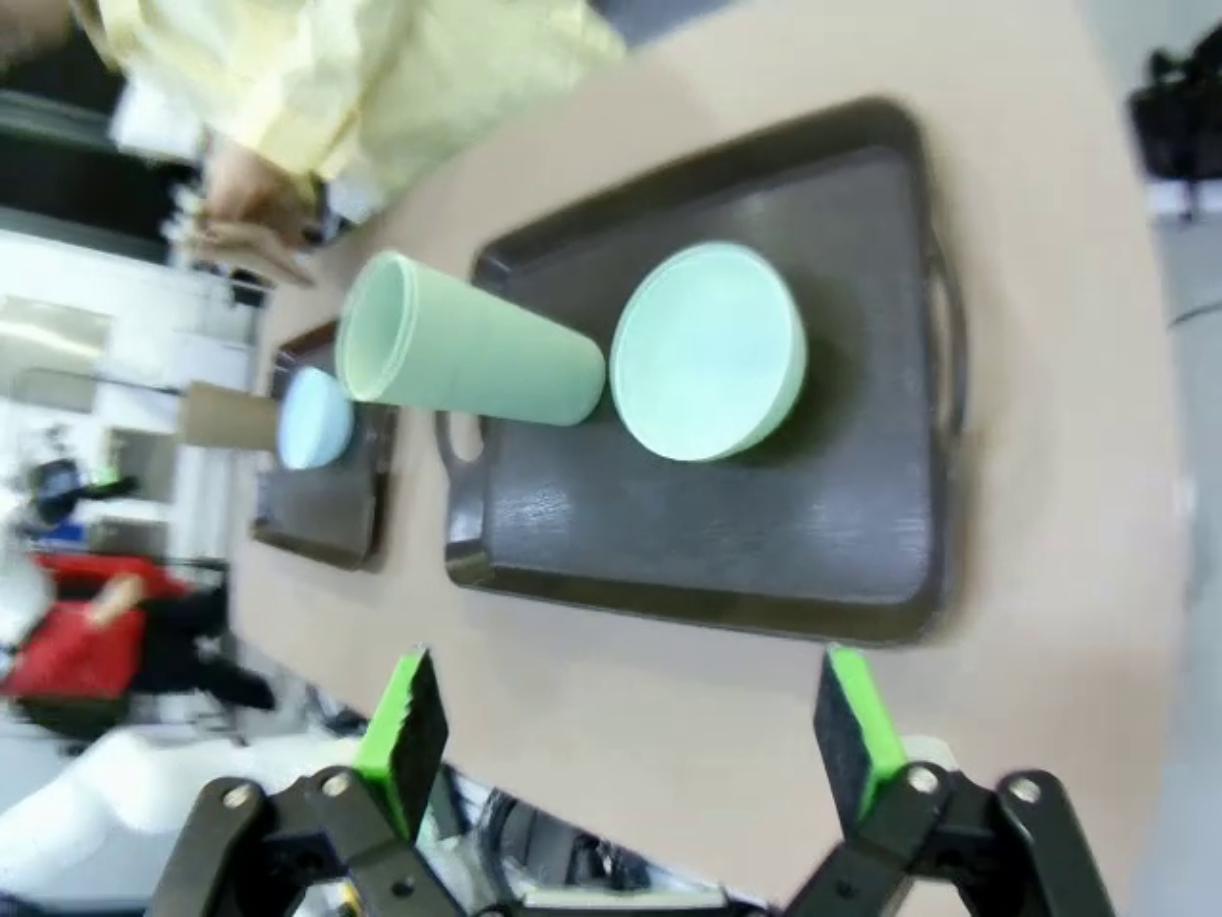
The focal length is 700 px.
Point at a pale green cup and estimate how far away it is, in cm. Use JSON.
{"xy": [434, 342], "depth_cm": 36.5}
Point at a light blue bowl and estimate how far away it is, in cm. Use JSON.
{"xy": [316, 411], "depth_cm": 70.0}
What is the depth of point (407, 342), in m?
0.35
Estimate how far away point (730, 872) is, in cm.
36.1
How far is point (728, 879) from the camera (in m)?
0.36
